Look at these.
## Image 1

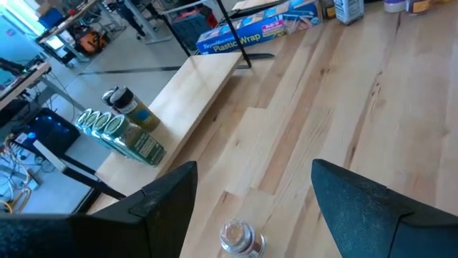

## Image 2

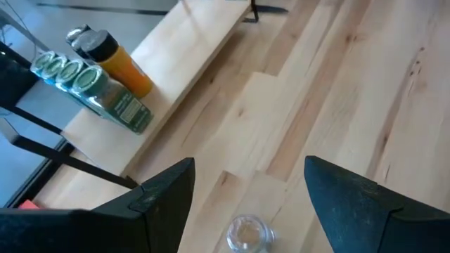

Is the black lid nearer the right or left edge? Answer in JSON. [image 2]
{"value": "left"}

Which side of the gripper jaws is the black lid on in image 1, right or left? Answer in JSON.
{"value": "left"}

